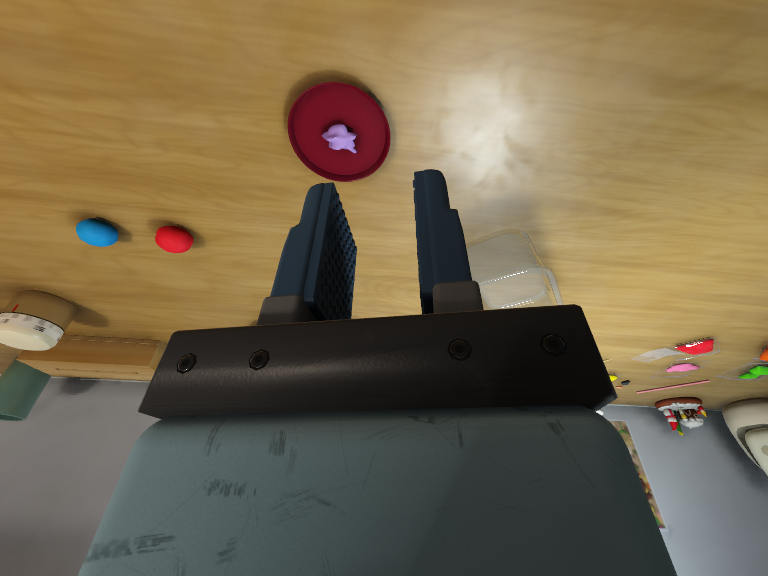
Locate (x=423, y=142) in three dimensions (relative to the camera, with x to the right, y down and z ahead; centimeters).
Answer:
(2.9, -10.7, 23.0)

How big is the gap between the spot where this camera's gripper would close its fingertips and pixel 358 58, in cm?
12.5

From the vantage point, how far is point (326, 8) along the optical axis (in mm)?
169

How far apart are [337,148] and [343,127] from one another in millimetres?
15

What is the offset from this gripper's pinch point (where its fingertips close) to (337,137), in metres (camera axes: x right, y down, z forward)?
(-0.031, -0.074, 0.088)

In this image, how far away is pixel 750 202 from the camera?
10.63 inches

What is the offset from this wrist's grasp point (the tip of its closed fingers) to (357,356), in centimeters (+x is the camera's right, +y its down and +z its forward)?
(-0.5, 4.4, -6.2)

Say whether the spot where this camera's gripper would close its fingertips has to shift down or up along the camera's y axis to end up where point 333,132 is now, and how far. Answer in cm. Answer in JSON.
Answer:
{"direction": "up", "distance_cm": 7.8}

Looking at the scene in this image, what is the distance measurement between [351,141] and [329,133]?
0.052 feet

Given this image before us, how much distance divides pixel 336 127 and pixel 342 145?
0.039 ft

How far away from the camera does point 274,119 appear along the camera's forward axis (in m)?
0.22

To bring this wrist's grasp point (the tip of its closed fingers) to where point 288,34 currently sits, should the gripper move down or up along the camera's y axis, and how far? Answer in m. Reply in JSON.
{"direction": "up", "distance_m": 0.115}

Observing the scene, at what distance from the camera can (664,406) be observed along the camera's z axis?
735 mm

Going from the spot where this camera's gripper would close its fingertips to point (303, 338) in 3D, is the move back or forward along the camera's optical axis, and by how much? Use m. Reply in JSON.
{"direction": "back", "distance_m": 0.058}

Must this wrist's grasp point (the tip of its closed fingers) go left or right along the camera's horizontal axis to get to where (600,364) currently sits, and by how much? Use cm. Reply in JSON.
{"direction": "right", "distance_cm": 4.0}

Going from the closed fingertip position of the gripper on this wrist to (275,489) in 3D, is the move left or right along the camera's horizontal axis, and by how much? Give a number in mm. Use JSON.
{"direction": "left", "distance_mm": 18}

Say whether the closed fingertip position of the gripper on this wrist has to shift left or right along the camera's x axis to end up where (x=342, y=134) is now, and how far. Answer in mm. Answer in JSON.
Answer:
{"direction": "left", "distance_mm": 28}

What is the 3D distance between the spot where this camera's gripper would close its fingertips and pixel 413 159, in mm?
135

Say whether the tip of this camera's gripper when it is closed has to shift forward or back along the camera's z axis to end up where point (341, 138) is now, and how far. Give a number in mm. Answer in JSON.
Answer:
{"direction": "forward", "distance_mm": 89}

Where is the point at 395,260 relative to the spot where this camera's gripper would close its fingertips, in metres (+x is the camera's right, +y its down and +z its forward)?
(0.013, 0.000, 0.212)
